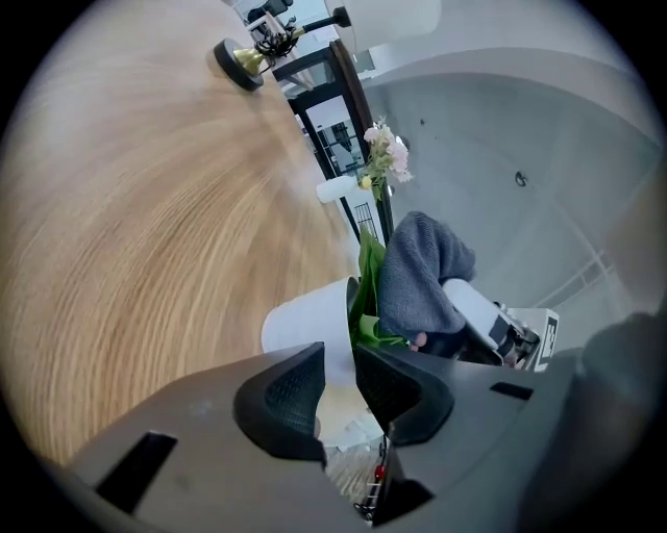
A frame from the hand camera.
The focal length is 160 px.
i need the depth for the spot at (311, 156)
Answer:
49.1 centimeters
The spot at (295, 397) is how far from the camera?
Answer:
6.6 centimeters
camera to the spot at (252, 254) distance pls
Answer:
15.9 centimeters
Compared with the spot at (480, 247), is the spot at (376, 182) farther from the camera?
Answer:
no
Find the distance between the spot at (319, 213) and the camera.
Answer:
42.3 centimeters
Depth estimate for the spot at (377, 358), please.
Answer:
7.6 centimeters
